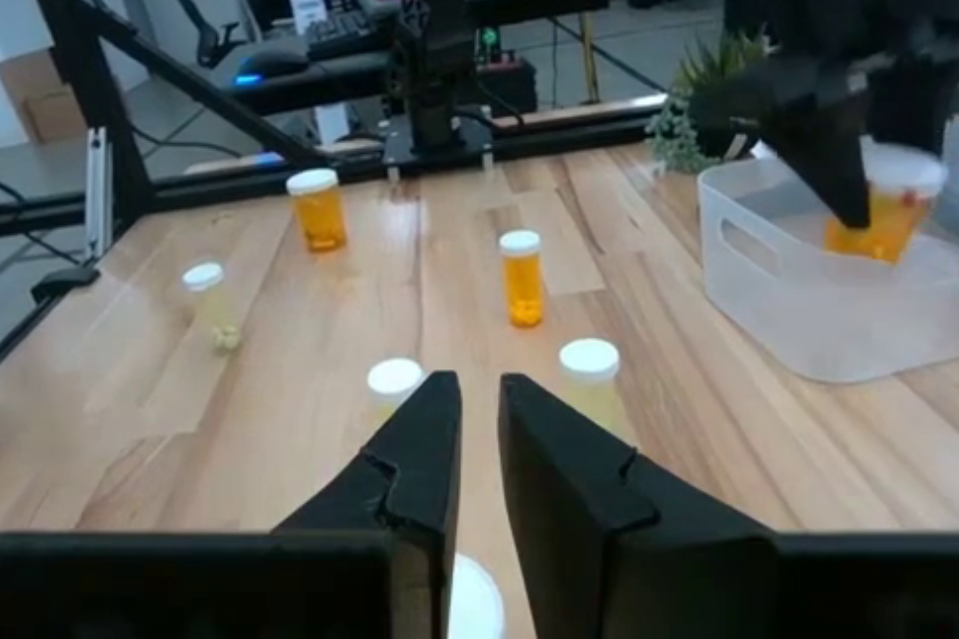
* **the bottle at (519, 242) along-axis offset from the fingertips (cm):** 29.4
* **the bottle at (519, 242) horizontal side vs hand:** right
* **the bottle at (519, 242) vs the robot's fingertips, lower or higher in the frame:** higher
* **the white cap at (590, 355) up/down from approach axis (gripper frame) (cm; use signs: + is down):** 7.6
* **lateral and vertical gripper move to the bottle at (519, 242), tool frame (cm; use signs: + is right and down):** (4.5, 6.1)
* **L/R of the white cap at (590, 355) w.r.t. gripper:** right
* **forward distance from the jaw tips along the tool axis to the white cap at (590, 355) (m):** 0.167
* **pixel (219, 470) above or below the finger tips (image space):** below
